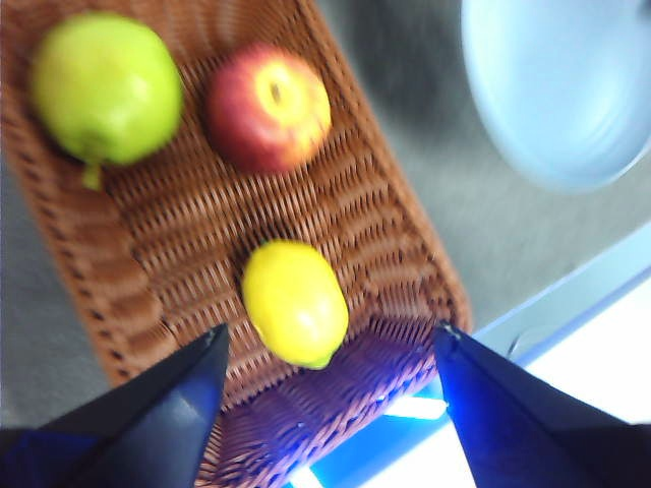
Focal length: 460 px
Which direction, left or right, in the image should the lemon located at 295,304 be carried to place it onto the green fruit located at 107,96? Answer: left
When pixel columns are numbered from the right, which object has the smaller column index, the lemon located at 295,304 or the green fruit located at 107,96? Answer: the lemon
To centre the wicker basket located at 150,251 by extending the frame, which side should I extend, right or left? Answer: left
